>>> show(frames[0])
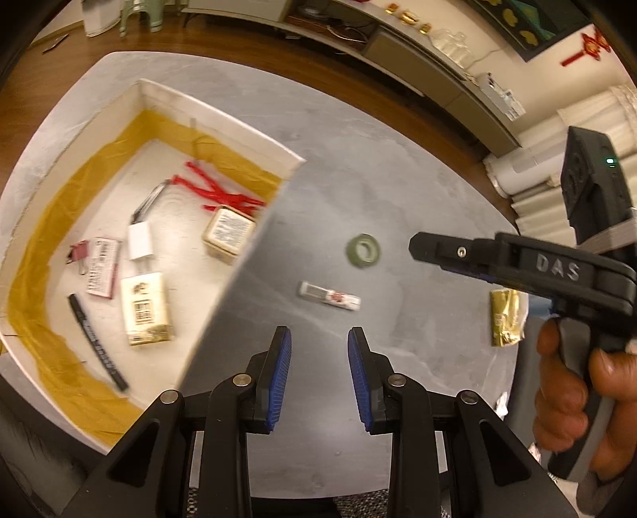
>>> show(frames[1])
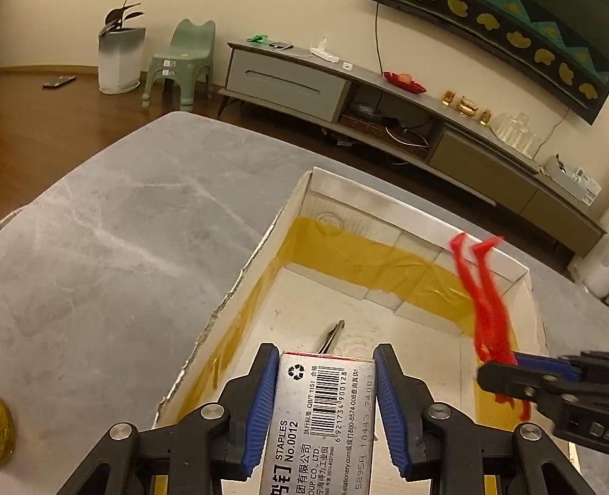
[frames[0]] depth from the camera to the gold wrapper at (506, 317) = 42.8 cm.
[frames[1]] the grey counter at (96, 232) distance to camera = 29.3 cm.
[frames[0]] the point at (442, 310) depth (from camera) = 39.6 cm.
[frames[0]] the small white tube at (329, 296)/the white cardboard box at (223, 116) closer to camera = The white cardboard box.
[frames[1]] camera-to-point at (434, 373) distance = 27.0 cm.
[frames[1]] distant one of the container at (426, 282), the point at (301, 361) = The container at (426, 282).
